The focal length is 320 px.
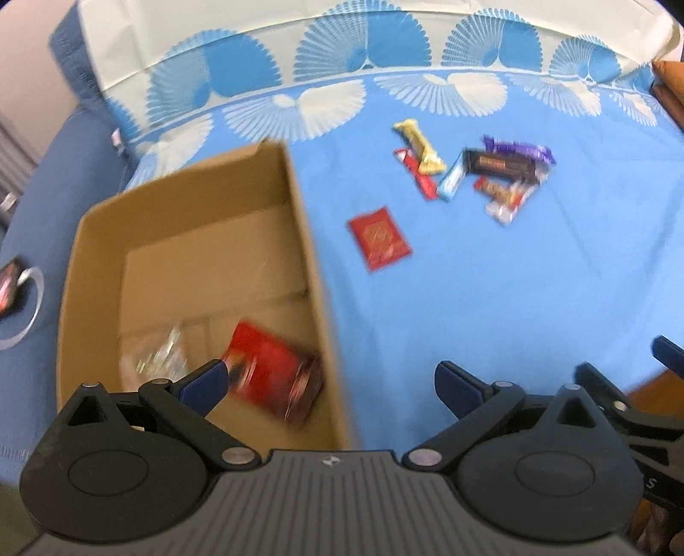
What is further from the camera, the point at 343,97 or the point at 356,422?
the point at 343,97

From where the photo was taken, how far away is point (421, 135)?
0.41m

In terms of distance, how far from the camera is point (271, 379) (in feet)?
0.96

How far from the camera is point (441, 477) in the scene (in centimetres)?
5.2

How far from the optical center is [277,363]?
0.30 metres

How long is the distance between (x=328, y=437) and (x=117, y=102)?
2.111 feet

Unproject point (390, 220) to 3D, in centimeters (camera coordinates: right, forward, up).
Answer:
(7.0, 38.6, 8.2)

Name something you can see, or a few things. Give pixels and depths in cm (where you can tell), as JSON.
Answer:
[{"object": "clear crinkly wrapper", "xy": [158, 359]}, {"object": "flat red sachet", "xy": [378, 238], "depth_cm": 37.9}, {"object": "gold bar", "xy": [421, 146], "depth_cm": 40.8}, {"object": "cardboard box", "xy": [299, 205], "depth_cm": 26.4}, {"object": "red snack packet", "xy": [274, 377], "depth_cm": 29.3}]

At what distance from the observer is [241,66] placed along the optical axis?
457 mm

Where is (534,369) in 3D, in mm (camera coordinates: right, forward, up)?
(219, 292, -91)

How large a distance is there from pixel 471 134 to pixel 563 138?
0.19 m

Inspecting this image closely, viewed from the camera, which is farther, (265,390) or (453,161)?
(453,161)

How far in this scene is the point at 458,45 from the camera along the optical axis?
18.20 inches

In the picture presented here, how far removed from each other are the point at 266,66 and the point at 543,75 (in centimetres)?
60.7

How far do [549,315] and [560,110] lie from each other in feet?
1.45

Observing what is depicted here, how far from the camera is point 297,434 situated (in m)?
0.28

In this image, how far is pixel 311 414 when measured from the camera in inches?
11.08

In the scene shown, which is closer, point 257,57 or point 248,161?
point 248,161
